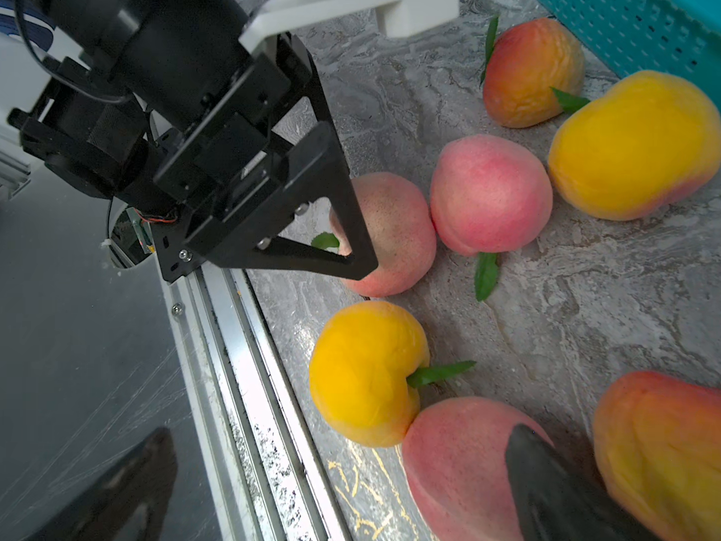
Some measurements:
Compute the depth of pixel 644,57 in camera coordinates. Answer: 22.6 centimetres.
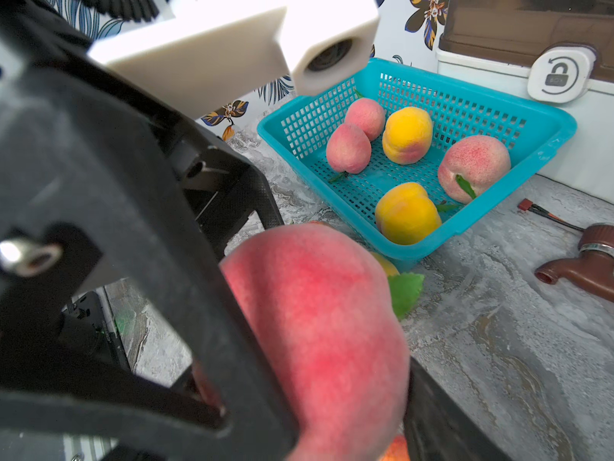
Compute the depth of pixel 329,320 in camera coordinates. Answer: 7.5 centimetres.
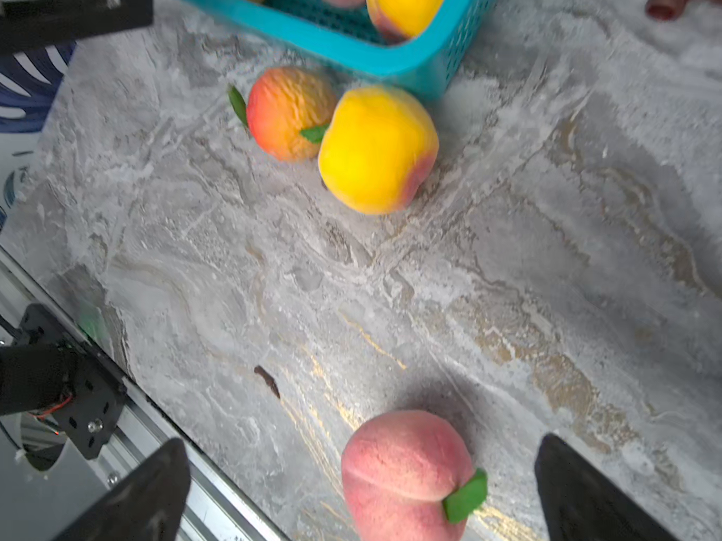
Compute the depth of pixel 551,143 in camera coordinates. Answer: 23.6 centimetres.
